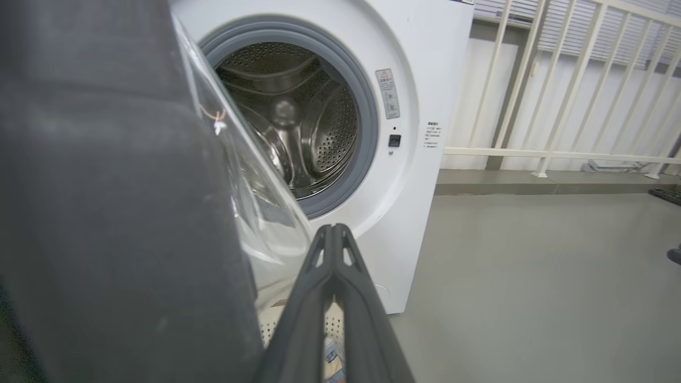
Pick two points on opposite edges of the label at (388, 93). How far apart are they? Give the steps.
Physical size ≈ 8.0 cm
Endpoints: (383, 69), (394, 117)
Apparent size = √((394 - 383)² + (117 - 69)²) = 49 px
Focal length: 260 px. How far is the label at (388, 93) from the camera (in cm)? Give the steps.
Depth = focal length · physical size / apparent size = 260 · 8.0 / 49 = 42.4 cm
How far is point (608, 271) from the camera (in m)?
0.85
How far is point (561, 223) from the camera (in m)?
1.14
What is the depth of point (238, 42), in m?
0.35
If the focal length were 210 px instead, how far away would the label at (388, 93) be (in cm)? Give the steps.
Depth = focal length · physical size / apparent size = 210 · 8.0 / 49 = 34.3 cm
